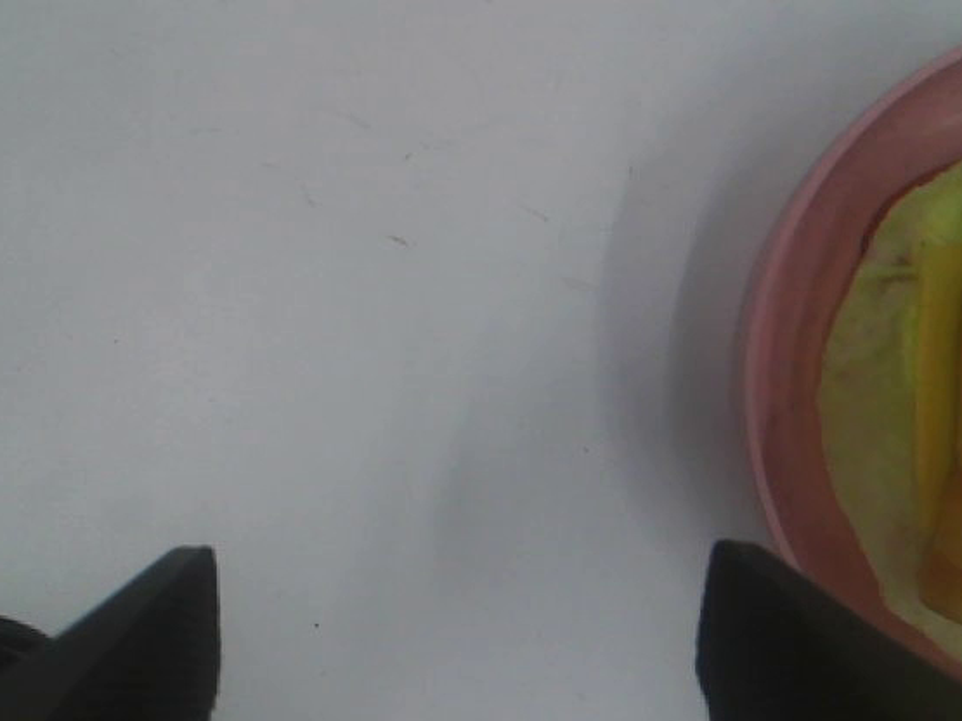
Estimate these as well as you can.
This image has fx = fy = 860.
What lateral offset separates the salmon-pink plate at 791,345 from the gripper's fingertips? 0.102 m right
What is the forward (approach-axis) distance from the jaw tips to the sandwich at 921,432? 0.113 m
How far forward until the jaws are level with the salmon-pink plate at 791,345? 0.145 m
